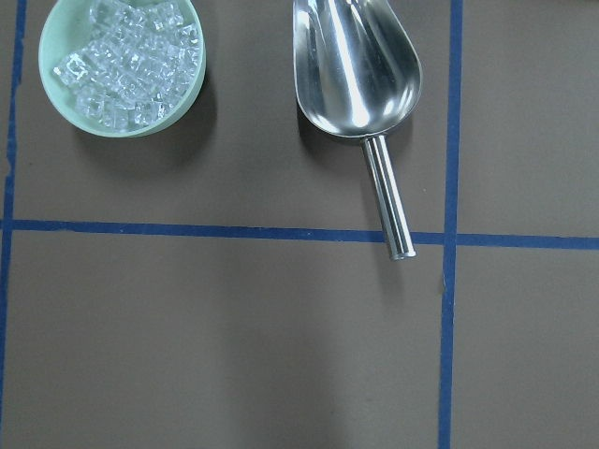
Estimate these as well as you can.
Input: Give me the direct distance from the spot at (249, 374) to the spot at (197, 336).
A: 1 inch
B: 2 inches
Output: B
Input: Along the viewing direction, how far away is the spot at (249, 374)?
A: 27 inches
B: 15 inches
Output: B
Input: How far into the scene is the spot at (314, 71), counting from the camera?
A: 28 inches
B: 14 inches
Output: B
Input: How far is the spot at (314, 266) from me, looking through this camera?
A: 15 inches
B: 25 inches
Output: A
